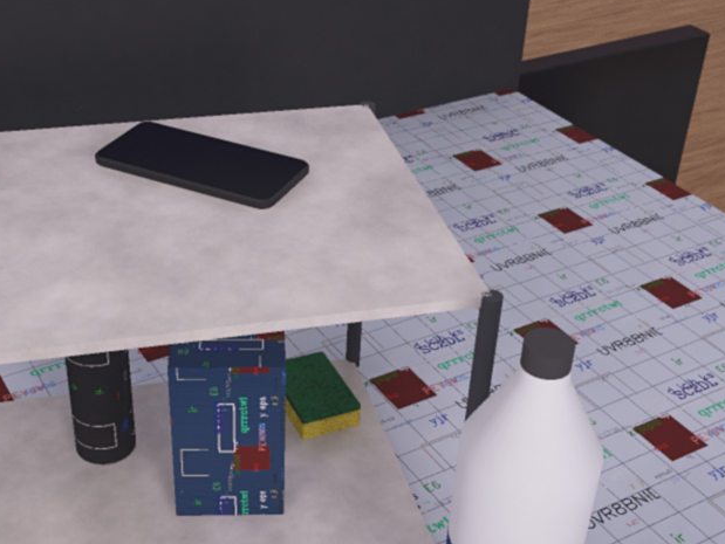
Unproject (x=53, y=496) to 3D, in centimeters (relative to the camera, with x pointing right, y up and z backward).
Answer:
(-26.3, -19.2, -94.6)

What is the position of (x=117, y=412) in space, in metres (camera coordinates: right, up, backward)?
(-0.209, -0.120, -0.952)

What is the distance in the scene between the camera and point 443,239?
0.80 metres

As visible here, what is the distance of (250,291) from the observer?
2.389 feet

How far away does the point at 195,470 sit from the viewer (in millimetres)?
908

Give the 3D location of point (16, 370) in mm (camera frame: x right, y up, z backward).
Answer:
(-342, -97, -1100)

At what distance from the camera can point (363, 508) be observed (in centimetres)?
95.5

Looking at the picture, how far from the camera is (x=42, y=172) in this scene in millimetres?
851

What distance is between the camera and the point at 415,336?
3.880ft

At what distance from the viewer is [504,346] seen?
3.855 feet

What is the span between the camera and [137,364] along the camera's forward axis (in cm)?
111.8

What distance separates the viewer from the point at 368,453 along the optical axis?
1.01 m
